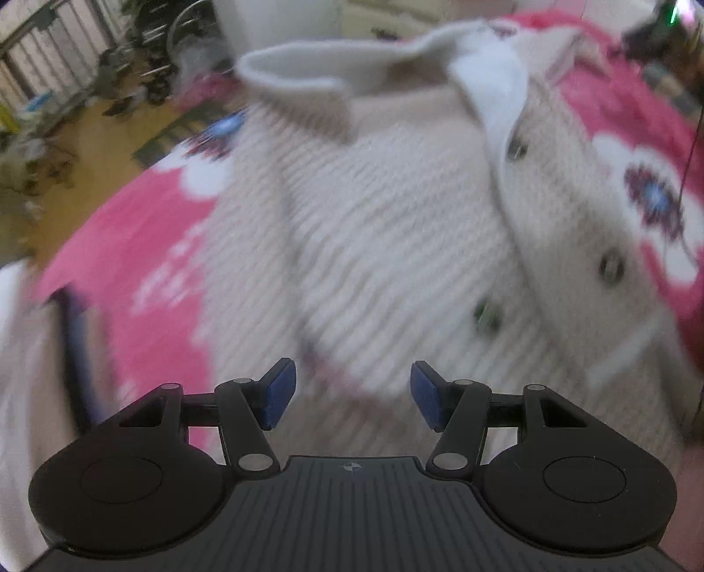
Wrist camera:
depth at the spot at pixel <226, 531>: 4.4cm
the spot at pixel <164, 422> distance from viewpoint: 7.3cm
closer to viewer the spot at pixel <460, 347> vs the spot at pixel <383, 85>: the spot at pixel <460, 347>
